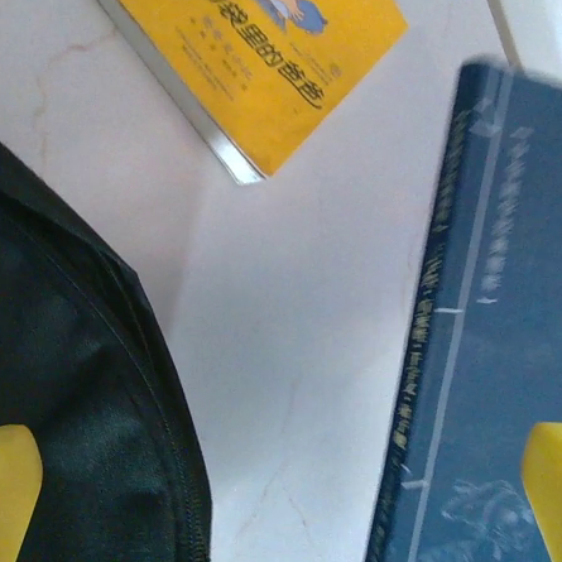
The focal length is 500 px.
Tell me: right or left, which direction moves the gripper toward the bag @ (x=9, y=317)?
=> Left
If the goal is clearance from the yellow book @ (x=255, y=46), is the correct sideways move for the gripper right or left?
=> Right
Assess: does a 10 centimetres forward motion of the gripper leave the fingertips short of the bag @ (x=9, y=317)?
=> No
